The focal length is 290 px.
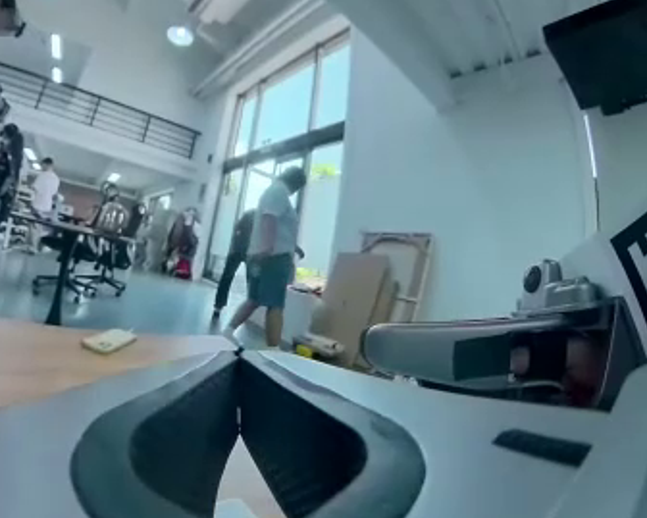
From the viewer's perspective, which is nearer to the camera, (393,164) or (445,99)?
(445,99)

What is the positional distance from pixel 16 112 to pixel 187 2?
395.0cm

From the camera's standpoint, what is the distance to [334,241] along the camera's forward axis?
334.4 centimetres

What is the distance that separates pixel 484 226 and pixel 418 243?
22.49 inches

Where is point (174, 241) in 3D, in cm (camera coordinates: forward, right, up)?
(462.4, -256.4, 24.7)

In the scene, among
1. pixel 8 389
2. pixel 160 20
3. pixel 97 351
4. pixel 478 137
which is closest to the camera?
pixel 8 389

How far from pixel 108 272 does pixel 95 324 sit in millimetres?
1368

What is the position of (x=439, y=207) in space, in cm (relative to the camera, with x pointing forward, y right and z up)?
(266.1, 105.5, 43.8)

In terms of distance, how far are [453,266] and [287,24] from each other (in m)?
4.25

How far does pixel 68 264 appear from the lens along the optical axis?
1.31 m

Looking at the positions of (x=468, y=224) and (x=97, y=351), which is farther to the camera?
(x=468, y=224)

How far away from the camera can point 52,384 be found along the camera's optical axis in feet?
1.17

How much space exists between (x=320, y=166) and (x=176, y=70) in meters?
4.24

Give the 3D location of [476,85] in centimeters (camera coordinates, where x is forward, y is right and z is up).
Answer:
(245.0, 152.6, 151.7)

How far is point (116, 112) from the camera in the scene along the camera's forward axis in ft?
14.21

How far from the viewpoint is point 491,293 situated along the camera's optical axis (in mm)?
2303

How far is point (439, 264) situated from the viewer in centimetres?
259.6

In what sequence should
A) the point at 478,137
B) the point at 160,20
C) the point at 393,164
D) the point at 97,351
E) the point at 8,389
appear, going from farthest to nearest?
the point at 160,20, the point at 393,164, the point at 478,137, the point at 97,351, the point at 8,389

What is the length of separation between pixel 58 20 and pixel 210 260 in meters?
5.62

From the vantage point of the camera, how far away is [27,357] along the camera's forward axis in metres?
0.38

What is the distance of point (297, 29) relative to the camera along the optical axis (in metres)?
3.93

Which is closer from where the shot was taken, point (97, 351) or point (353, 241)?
point (97, 351)

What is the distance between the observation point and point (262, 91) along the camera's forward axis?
5092 millimetres
